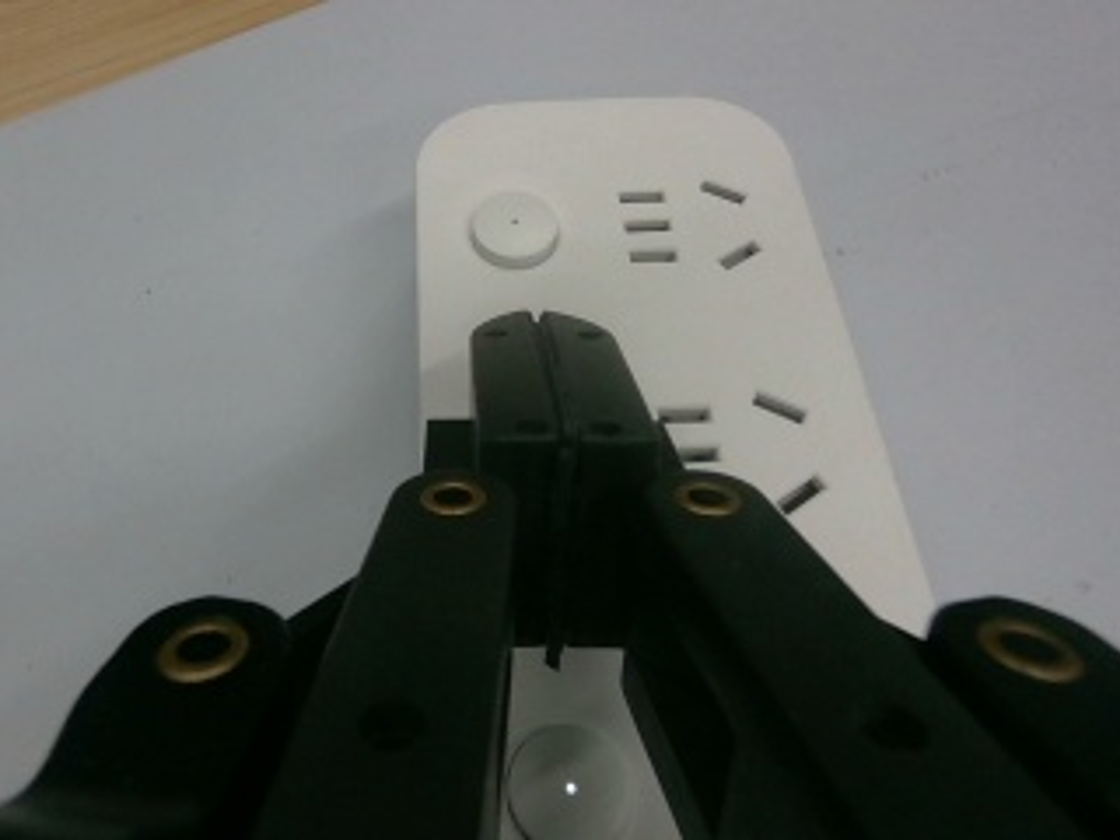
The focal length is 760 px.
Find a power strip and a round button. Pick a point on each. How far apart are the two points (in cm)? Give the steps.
Power strip: pixel (614, 208), depth ≈ 13.5 cm
Round button: pixel (516, 225), depth ≈ 13.2 cm
Difference in the image plane ≈ 1.8 cm
Depth difference = 13.5 − 13.2 = 0.3 cm
Distance = √(difference in the image plane² + depth difference²) = √(1.8² + 0.3²) = 1.8 cm
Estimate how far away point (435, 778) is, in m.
0.048
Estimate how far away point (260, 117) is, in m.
0.188
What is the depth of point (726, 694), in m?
0.061
